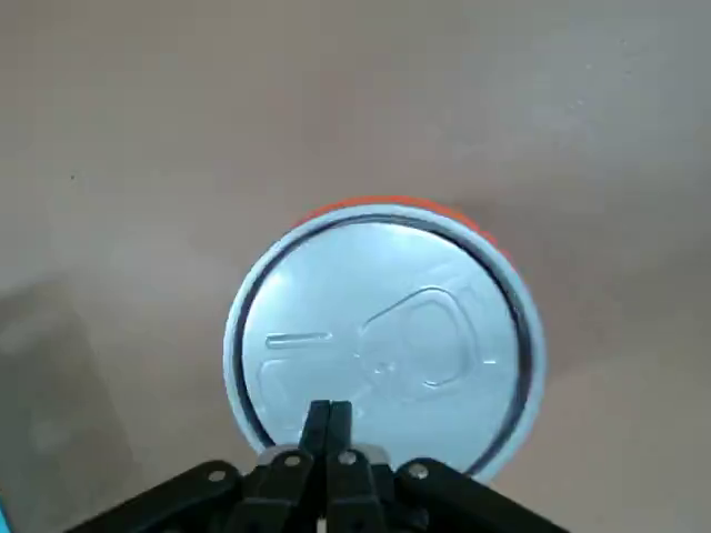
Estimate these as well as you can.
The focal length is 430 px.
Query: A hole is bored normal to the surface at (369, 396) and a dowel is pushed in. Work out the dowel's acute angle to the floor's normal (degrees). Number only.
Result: 5
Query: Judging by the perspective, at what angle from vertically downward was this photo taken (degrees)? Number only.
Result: 6
